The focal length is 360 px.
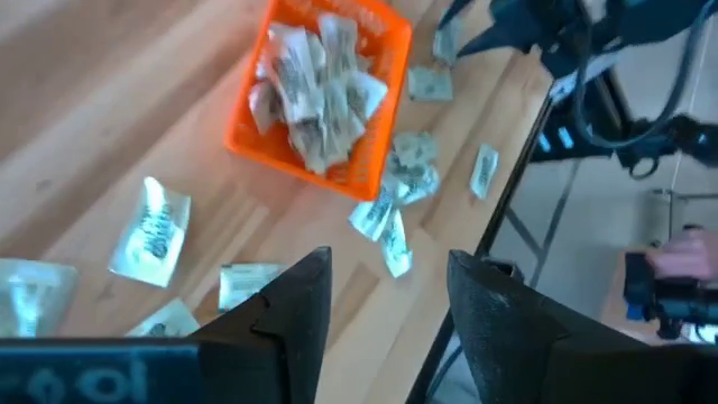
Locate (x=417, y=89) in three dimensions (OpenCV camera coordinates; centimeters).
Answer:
(5.8, -12.0, 37.5)

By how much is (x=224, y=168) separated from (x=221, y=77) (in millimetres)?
66

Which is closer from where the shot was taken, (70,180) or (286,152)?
(70,180)

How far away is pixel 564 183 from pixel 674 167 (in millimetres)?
1772

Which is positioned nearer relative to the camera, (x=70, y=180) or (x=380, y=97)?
(x=70, y=180)

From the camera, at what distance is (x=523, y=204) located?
2.003 meters

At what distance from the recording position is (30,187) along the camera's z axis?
19.9 cm

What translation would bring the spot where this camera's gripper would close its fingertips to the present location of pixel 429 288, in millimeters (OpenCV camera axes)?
(60, 68, 270)

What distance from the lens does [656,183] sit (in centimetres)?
321.4

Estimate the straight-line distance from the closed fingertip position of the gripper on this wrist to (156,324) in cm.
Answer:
19.1

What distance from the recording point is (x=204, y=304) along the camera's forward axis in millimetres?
250

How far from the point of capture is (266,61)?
0.866 ft

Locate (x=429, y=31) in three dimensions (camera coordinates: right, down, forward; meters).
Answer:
(0.073, -0.187, 0.390)

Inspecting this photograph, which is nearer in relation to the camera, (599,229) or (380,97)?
(380,97)

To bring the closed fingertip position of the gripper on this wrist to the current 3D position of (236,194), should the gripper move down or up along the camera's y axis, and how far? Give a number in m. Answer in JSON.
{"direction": "up", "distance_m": 0.027}

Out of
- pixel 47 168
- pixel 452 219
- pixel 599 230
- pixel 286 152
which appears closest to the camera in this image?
pixel 47 168

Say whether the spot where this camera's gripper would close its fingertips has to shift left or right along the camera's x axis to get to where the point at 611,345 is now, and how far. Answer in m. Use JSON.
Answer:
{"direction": "right", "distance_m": 0.029}

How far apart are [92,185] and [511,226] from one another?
196.2 cm

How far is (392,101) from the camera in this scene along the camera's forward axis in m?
0.283

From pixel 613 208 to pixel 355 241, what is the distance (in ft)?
9.978

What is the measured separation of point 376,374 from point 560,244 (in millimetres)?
2257

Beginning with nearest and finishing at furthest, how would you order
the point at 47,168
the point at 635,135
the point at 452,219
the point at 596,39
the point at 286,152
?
1. the point at 47,168
2. the point at 286,152
3. the point at 596,39
4. the point at 452,219
5. the point at 635,135

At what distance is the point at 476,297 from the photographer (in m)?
0.086

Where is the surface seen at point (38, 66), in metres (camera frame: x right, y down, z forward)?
(-0.181, -0.078, 0.202)

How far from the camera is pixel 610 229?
2678mm

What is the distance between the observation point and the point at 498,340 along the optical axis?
76 mm

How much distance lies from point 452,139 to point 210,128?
0.259m
